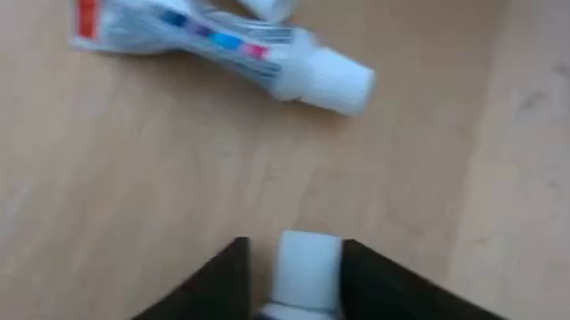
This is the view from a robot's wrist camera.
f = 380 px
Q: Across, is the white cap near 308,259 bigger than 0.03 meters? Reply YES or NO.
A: NO.
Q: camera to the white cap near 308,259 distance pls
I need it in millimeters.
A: Looks like 90 millimeters.
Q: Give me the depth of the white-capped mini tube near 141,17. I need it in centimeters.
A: 9.8 centimeters.
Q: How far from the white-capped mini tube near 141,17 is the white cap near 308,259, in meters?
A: Around 0.076 meters.
